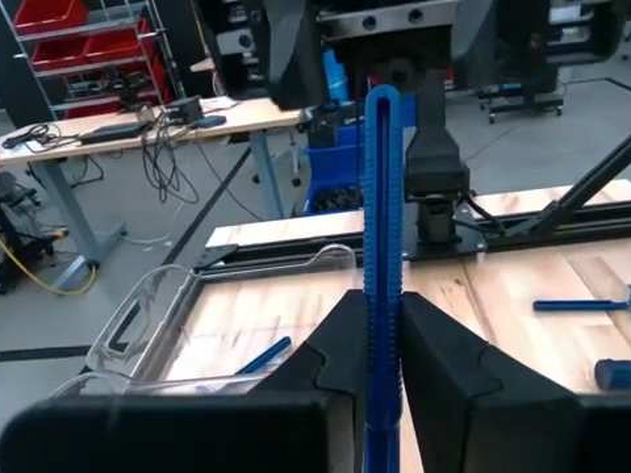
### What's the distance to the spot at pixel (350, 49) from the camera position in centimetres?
Looks like 20 cm.

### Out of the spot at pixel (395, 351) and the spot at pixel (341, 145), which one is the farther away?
The spot at pixel (341, 145) sits farther back.

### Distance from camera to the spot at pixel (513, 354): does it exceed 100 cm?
no

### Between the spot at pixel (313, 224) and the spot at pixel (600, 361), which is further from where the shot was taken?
Looks like the spot at pixel (313, 224).

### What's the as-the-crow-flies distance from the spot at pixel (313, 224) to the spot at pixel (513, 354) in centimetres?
Just about 42 cm.

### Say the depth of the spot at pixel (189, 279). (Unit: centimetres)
It's 64 cm away.

